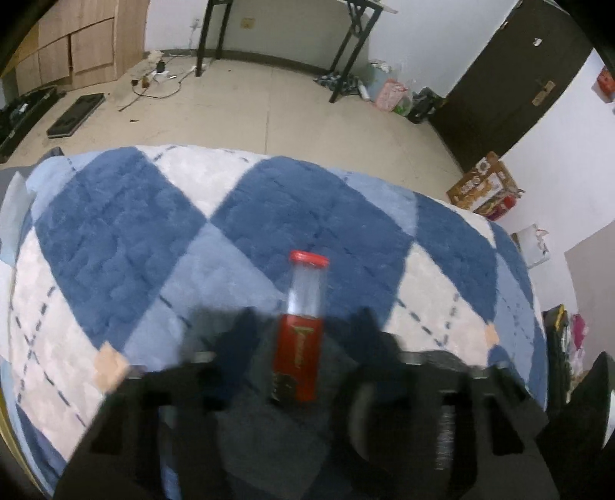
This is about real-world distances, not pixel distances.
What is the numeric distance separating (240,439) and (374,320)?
0.102 m

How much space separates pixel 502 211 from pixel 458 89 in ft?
3.819

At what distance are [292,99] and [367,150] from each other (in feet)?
1.584

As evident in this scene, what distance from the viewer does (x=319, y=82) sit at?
1.232m

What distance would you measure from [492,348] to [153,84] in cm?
154.2

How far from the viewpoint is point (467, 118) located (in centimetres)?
126.0

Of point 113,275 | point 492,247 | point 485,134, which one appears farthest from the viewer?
point 485,134

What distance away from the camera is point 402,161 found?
1.139 meters

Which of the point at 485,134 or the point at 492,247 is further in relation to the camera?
the point at 485,134

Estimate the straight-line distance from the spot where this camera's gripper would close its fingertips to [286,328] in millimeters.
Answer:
21

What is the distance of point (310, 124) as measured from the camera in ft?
3.290

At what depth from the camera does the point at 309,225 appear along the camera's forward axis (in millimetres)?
145

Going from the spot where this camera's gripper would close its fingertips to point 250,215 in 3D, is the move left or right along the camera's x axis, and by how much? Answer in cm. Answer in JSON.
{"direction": "left", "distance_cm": 3.1}

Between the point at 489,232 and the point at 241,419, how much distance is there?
0.994ft

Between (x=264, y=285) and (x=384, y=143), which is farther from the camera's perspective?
(x=384, y=143)

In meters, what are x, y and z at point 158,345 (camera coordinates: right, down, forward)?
(-0.072, 0.045, 0.095)

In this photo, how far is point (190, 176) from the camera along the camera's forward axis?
0.133 meters

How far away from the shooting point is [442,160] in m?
1.351

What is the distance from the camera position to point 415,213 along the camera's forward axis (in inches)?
7.12

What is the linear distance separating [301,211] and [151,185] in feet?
0.327

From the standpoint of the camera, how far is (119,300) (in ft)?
0.311

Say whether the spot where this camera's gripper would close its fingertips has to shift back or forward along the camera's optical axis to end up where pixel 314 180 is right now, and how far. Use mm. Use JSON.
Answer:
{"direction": "forward", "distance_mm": 30}

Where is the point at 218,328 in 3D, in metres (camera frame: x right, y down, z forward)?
(-0.042, 0.036, 0.108)

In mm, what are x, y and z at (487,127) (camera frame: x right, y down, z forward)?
(1316, -914, 1115)

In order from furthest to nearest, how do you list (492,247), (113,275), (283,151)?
(283,151) > (492,247) > (113,275)

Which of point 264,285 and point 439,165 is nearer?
point 264,285

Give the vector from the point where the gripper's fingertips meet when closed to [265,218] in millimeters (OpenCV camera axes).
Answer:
(-23, -56, 7)
